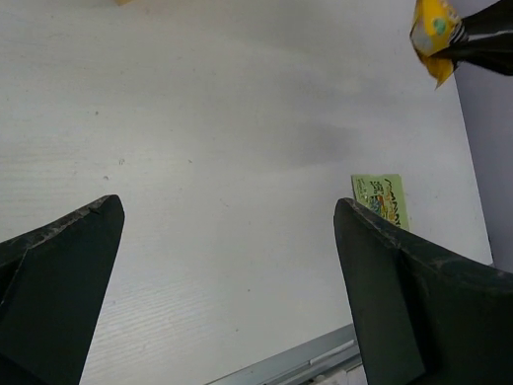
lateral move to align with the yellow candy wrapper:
Right 17.2 centimeters.
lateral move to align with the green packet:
Right 19.0 centimeters.
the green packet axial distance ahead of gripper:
21.9 centimeters.
